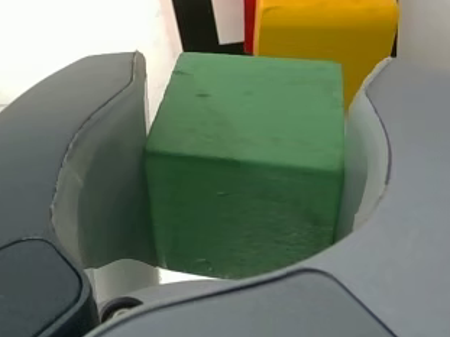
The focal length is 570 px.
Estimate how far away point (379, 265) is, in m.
0.06
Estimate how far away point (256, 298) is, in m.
0.06
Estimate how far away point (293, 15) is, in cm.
16.2
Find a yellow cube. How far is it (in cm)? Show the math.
Position in the image: (326, 7)
Endpoints: (255, 23), (393, 33)
Size in pixels = √((393 - 255)² + (33 - 23)²) = 138 px
Real size ≈ 3.9 cm
Depth = focal length × real size / size in pixels = 570 × 3.9 / 138 = 16.1 cm
